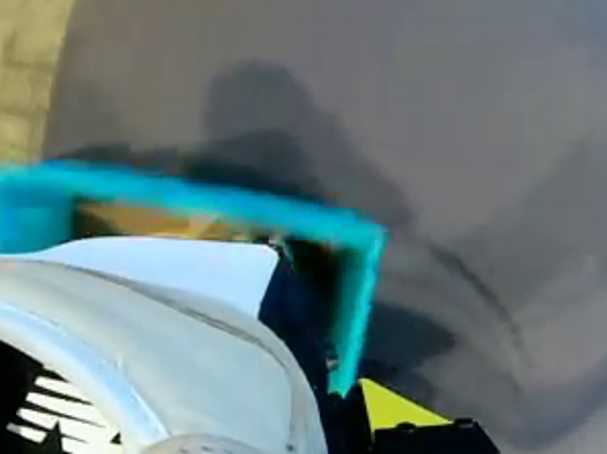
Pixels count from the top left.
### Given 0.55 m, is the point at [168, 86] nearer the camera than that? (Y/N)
Y

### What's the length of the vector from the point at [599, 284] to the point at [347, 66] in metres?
approximately 0.417 m

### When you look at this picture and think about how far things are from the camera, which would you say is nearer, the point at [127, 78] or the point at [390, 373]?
the point at [127, 78]

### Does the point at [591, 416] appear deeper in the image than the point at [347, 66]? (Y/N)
Y

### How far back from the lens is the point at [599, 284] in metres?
approximately 0.460 m

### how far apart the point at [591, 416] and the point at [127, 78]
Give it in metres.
approximately 0.761 m

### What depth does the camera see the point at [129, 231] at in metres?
approximately 0.417 m

